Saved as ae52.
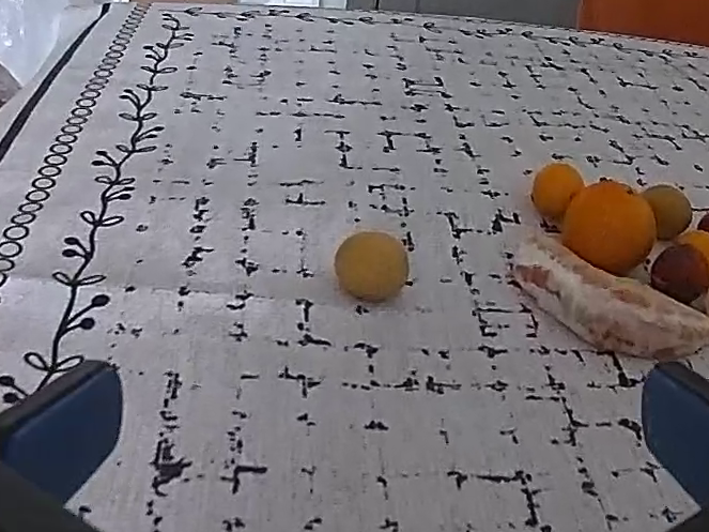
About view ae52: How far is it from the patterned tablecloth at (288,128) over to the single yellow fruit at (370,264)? about 14.2 centimetres
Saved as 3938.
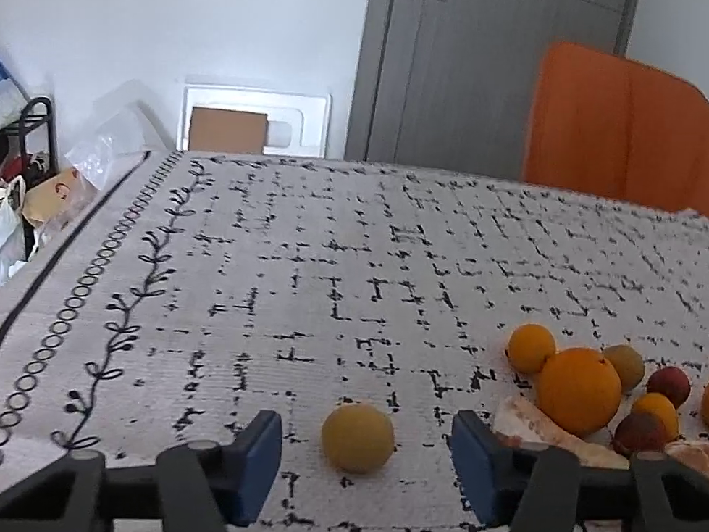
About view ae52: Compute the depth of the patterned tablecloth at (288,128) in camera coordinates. about 41.8 centimetres
